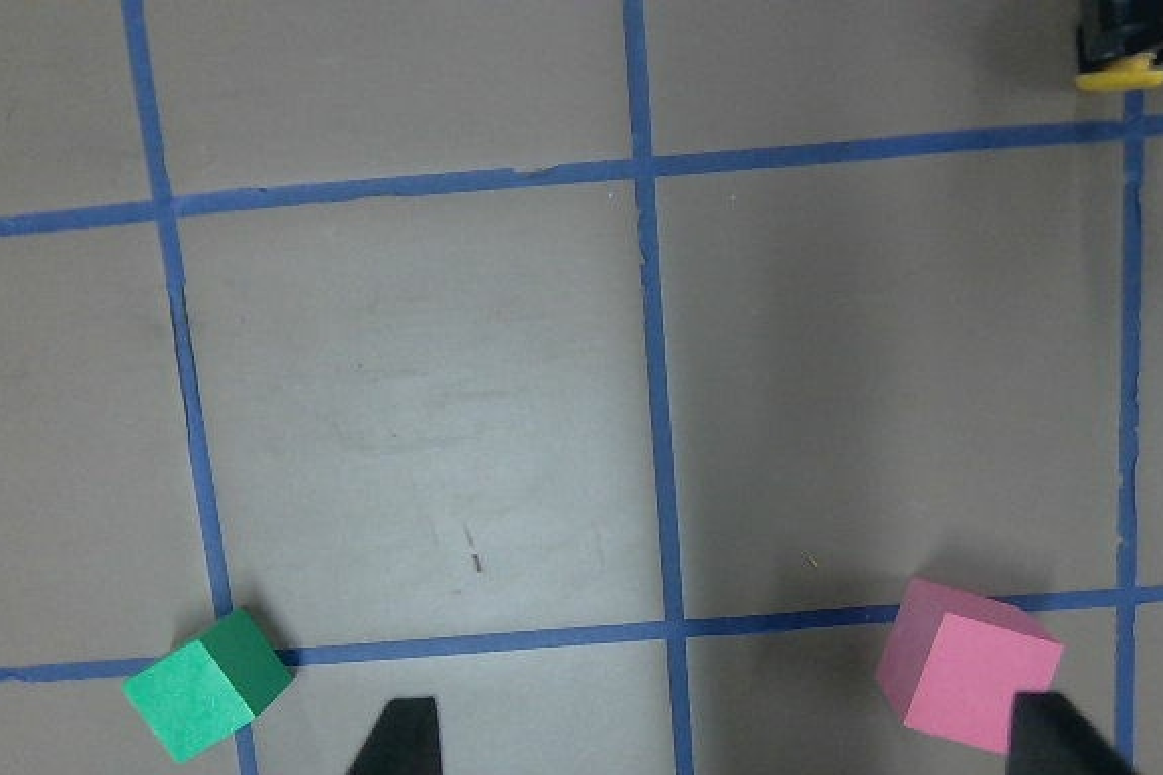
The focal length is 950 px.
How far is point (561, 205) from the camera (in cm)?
46.5
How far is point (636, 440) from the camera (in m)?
0.48
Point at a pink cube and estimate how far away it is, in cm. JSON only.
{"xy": [959, 656], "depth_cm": 44.0}
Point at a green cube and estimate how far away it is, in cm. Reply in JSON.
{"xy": [201, 693], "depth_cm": 45.4}
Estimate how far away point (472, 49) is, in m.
0.45
